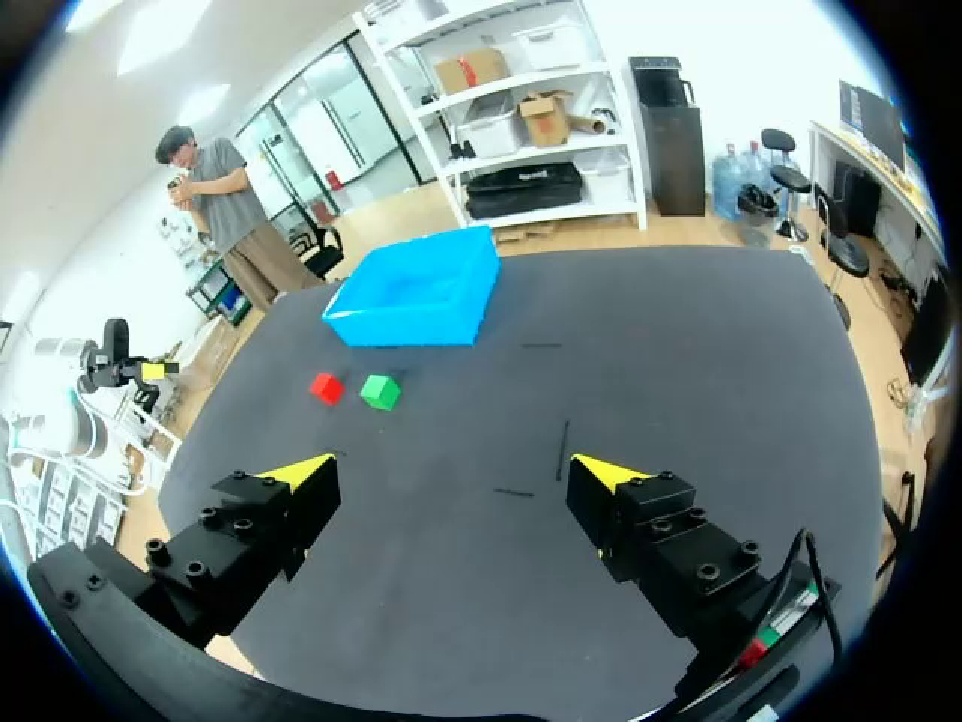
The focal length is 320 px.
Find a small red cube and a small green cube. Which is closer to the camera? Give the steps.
Small red cube: at (325, 387), depth ~ 40.2 cm
Small green cube: at (382, 391), depth ~ 35.6 cm
Comparison: 35.6 < 40.2
Closer: small green cube
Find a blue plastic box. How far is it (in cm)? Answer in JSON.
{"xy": [418, 292], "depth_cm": 50.7}
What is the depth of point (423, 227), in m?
2.467
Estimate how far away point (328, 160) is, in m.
3.374
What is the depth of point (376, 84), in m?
2.541
